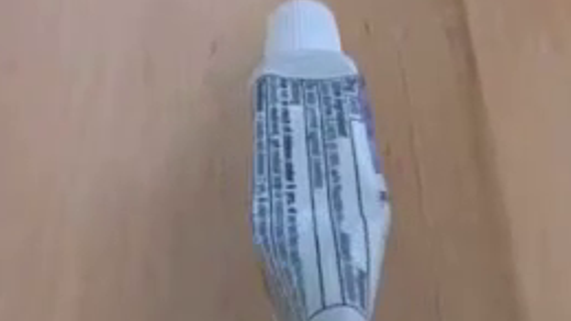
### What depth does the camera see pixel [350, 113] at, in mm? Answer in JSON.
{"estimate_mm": 119}

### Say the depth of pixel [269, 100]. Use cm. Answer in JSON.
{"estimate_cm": 12.2}

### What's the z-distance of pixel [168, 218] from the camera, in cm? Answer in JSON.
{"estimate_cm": 13.6}

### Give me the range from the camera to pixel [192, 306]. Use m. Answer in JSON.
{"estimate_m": 0.126}

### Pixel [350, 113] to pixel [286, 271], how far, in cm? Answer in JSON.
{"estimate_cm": 3.2}

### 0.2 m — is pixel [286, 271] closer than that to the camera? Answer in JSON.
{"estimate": true}

